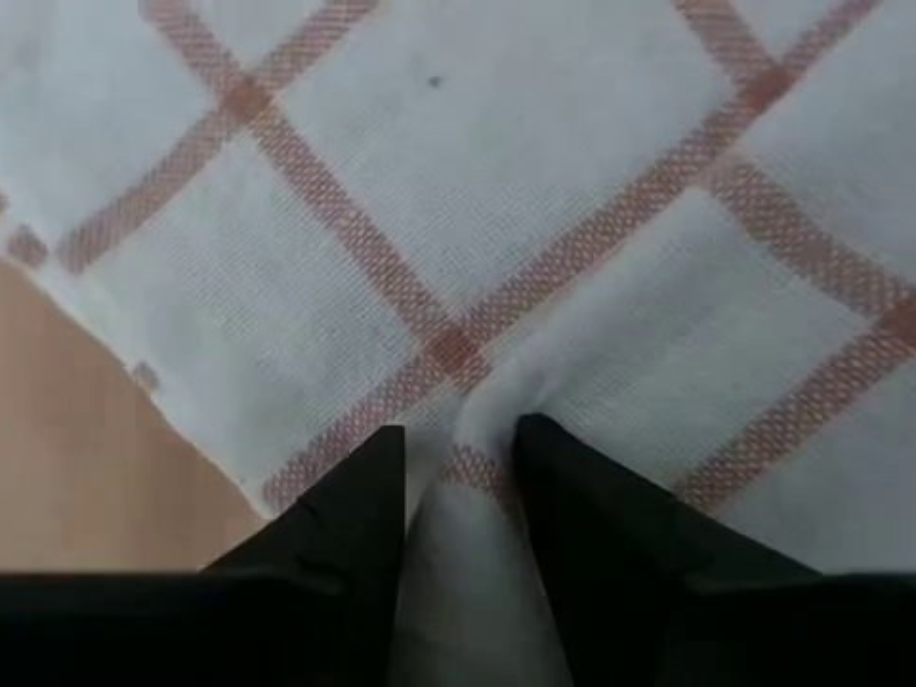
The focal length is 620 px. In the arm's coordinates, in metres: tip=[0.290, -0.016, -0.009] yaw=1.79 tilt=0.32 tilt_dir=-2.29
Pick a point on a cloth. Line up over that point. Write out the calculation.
Cloth: at (441, 216)
Where the gripper would land: (472, 457)
Error right in the image ≈ -0.006 m
Error up in the image ≈ 0.042 m
Image right, in the arm's axes = (cos(yaw), sin(yaw)) = (cos(1.79), sin(1.79)) = (-0.217, 0.976)
Image up, in the arm's axes = (-sin(yaw), cos(yaw)) = (-0.976, -0.217)
Move = error right × image right + error up × image up = -0.006 × (-0.217, 0.976) + 0.042 × (-0.976, -0.217) = (-0.040, -0.015) m
Goal = tip + move = (0.290, -0.016) + (-0.040, -0.015) = (0.250, -0.031) m
Distance to move = √((-0.040)² + (-0.015)²) = 0.043 m
Lined up before moving (within 0.02 m)? 0.043 ≥ 0.02, so no
